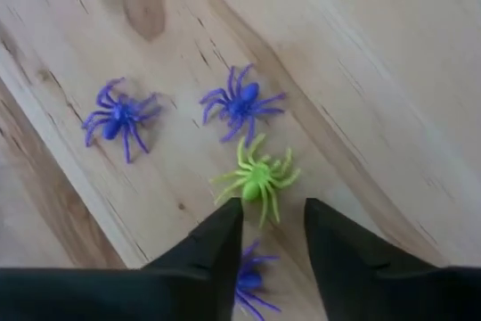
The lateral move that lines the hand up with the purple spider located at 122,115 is 6.2 cm left.
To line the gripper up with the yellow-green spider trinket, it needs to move 0.4 cm left.
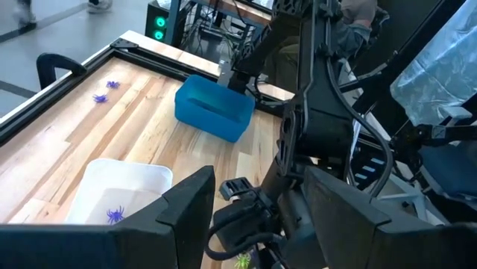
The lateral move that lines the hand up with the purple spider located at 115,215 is 21.1 cm left.
